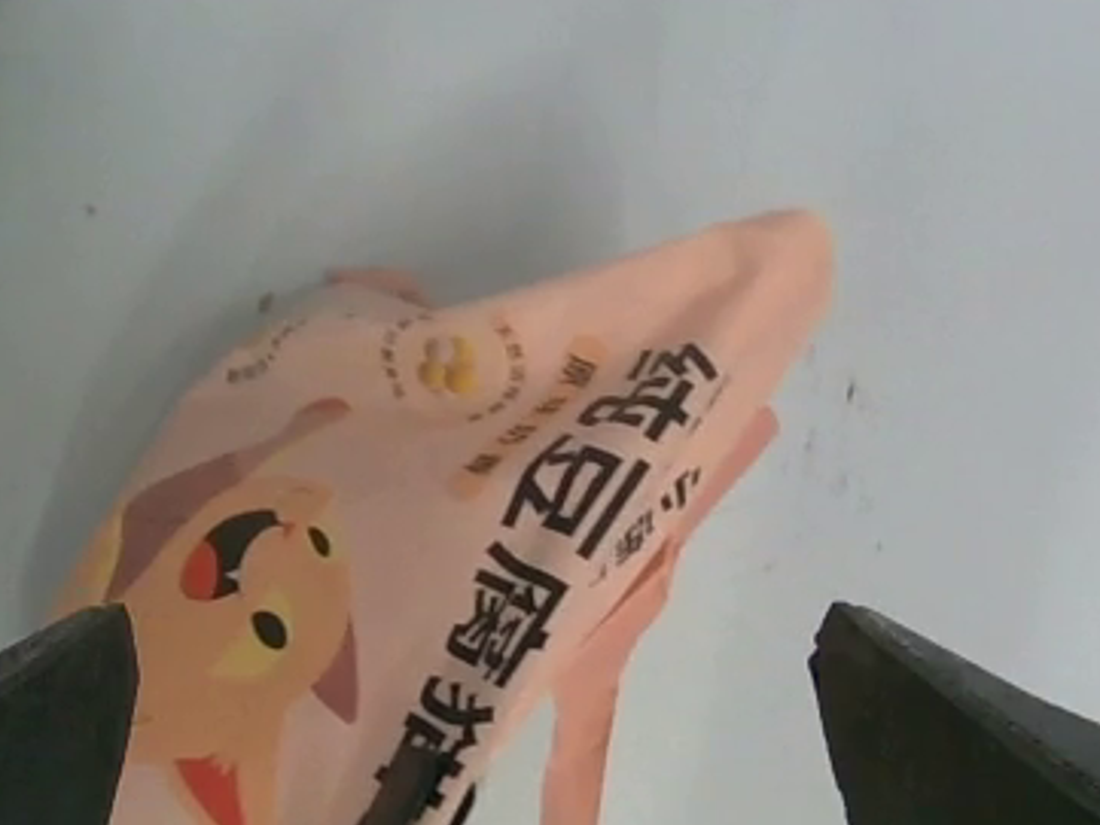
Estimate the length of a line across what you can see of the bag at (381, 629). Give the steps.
True size ≈ 15.4 cm
Edge pixels: (111, 518), (610, 724)
Size in the image = √((610 - 111)² + (724 - 518)²) = 540 px
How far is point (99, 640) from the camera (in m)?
0.14
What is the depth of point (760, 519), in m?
0.45
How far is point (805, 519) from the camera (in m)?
0.46
